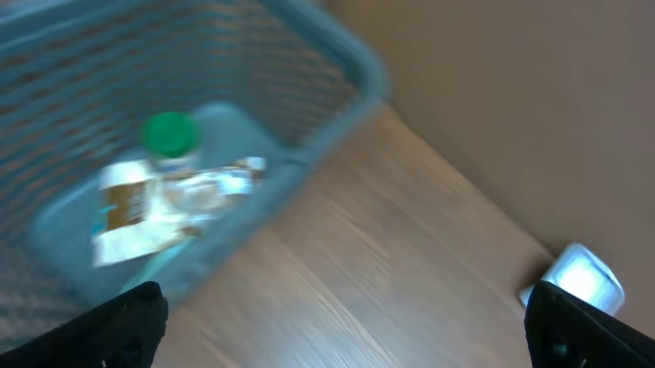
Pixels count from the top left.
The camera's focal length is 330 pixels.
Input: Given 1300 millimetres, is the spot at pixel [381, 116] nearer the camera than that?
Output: Yes.
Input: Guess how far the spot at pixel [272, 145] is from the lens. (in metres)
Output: It's 0.577 metres away.
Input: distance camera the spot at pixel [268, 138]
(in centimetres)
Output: 57.8 centimetres, roughly.
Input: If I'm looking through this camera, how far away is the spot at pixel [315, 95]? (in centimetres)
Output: 45.4 centimetres.
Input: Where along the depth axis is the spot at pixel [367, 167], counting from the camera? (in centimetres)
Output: The depth is 65.4 centimetres.
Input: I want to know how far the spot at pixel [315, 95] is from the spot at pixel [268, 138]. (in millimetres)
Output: About 157 millimetres apart.
